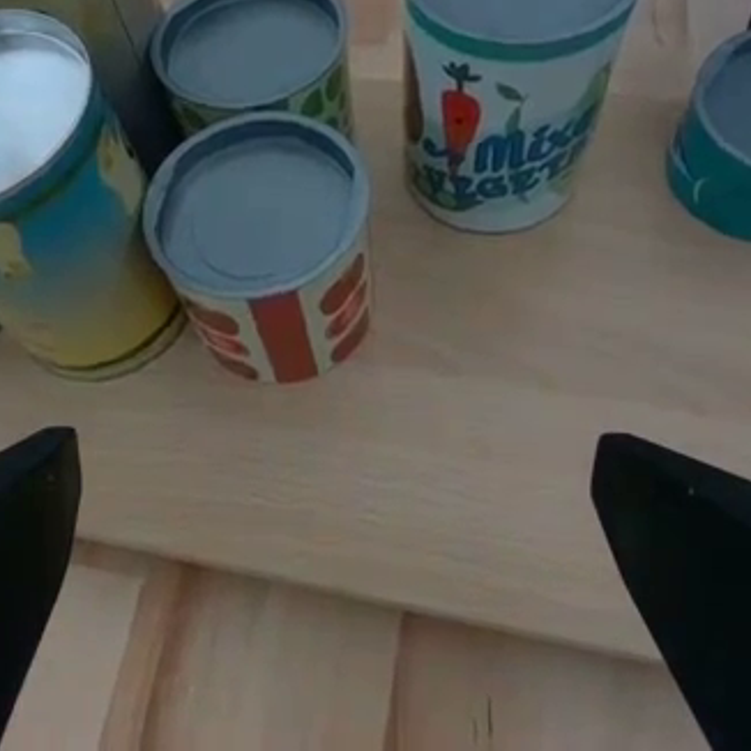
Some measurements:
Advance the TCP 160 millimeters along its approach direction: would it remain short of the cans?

Nope

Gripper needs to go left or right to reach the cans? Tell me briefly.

Left.

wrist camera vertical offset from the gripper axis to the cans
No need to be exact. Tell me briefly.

Target offset 10 millimeters up.

